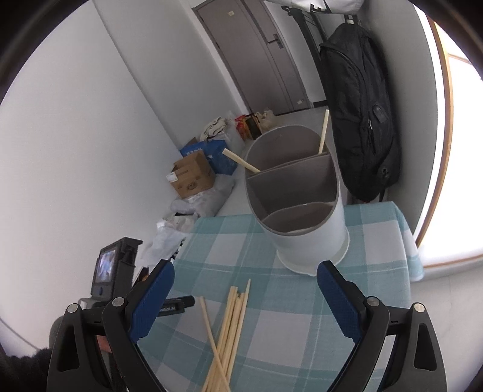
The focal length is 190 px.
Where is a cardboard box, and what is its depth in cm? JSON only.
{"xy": [191, 176], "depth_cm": 116.6}
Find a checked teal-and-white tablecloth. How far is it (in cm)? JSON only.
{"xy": [302, 316], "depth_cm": 21.0}
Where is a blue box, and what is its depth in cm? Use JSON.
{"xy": [214, 155], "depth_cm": 133.0}
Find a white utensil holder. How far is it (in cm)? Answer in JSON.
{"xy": [305, 217], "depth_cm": 20.4}
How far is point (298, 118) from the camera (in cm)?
190.2
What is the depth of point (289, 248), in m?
0.211
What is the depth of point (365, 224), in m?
0.261
